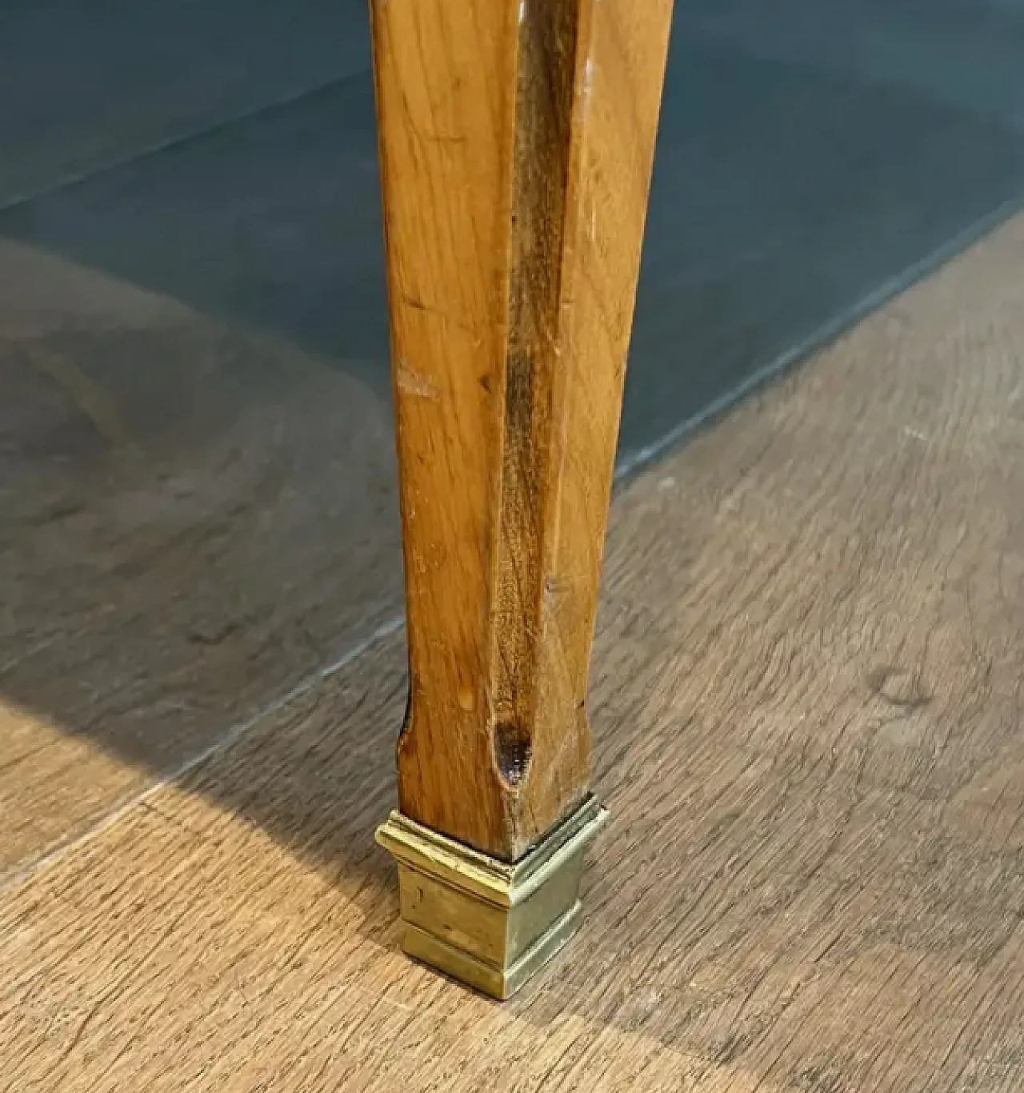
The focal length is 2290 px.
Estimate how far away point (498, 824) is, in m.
0.51
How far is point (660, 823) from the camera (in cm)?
58.8
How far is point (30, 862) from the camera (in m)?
0.57
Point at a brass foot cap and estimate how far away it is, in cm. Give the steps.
Pixel: (489, 901)
Edge pixels: (402, 910), (578, 890)
Size in pixels = √((578 - 402)² + (910 - 890)²) = 177 px
Physical size ≈ 4.1 cm
Depth = focal length · physical size / size in pixels = 2290 · 4.1 / 177 = 53.0 cm
